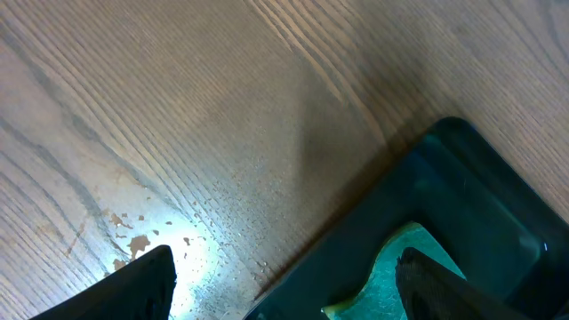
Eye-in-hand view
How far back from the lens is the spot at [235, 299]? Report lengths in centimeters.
26.1
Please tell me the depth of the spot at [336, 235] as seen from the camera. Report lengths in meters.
0.268
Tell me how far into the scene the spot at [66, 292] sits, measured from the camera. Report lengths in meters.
0.251
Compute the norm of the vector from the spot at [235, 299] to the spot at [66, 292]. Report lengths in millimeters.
147
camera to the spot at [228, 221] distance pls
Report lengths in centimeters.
26.7
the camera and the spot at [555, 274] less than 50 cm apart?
yes
